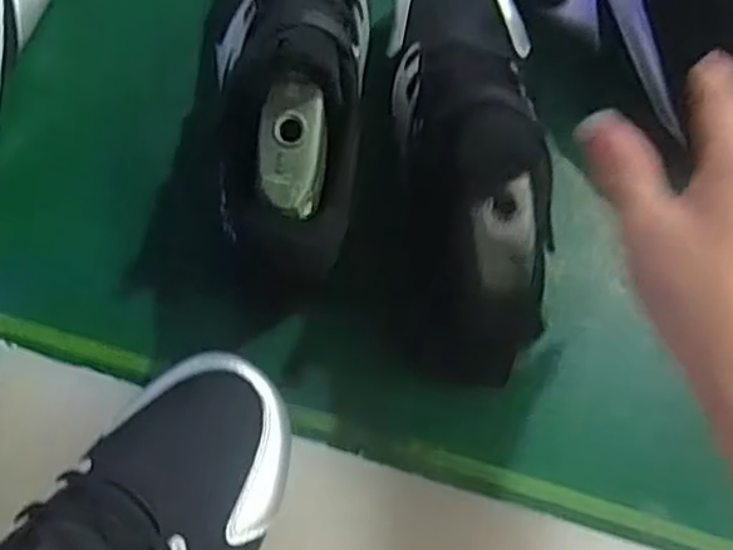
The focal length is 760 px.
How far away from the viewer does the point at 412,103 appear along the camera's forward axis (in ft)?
1.409

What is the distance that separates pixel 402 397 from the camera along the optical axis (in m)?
0.438

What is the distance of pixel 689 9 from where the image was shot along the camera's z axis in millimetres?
457

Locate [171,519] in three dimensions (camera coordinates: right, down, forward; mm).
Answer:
(-84, 105, 306)

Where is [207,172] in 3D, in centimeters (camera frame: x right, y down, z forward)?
(-9.4, -5.5, 44.1)

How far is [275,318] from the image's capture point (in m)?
0.439

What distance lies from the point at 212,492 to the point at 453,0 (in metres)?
0.327

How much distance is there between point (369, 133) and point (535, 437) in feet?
0.643

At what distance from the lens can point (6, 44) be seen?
46.4 cm

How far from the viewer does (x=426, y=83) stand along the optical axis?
42.7 centimetres

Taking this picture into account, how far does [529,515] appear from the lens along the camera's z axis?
38.9cm

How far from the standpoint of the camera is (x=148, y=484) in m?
0.311

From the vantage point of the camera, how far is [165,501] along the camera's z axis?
309mm

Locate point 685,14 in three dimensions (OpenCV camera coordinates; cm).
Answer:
(16.9, -13.6, 45.9)
